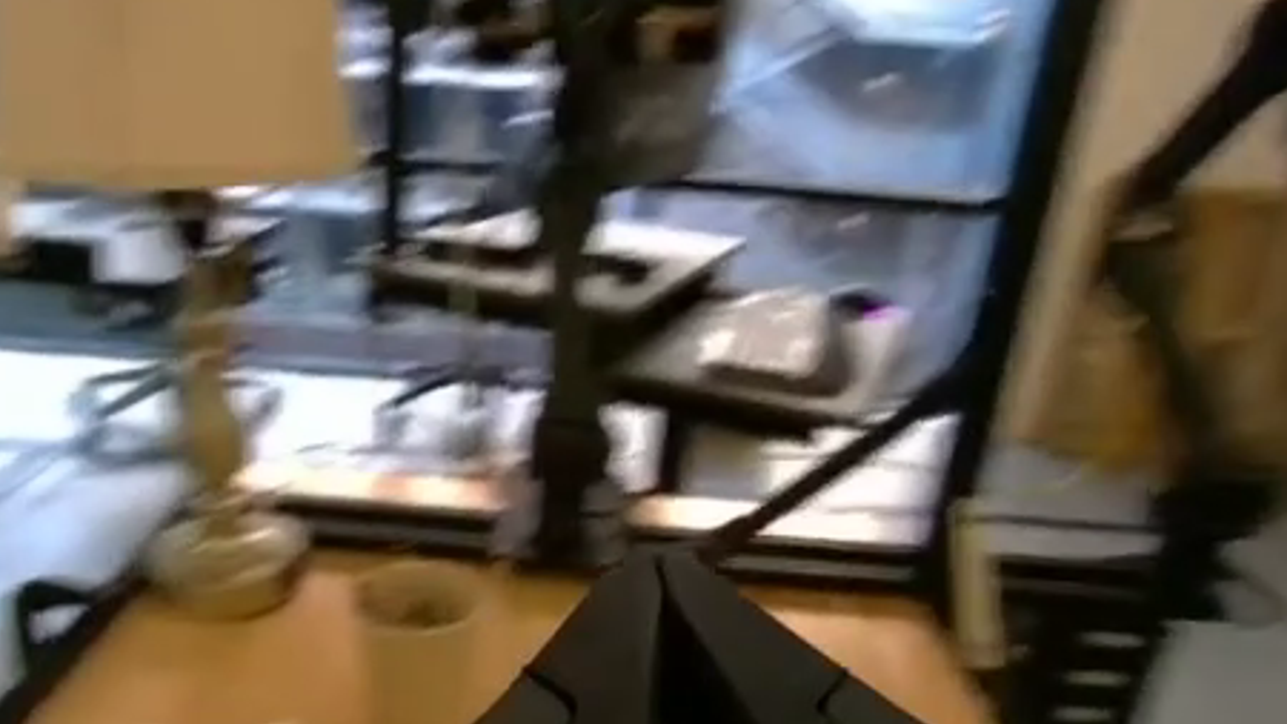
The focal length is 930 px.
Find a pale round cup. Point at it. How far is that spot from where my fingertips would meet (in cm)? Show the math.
Where the fingertips would meet: pixel (649, 597), depth ≈ 11.0 cm
Pale round cup: pixel (418, 596), depth ≈ 63.6 cm
Ahead = object depth - fingertip depth = 63.6 - 11.0 = 52.6 cm
Right of the fingertips ≈ -10.9 cm
Down from the fingertips ≈ 9.1 cm
Straight-line distance = √(ahead² + right² + down²) = √(52.6² + (-10.9)² + 9.1²) = 54.5 cm
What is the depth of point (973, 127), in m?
3.39
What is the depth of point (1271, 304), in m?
3.32
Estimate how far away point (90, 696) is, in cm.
67.1
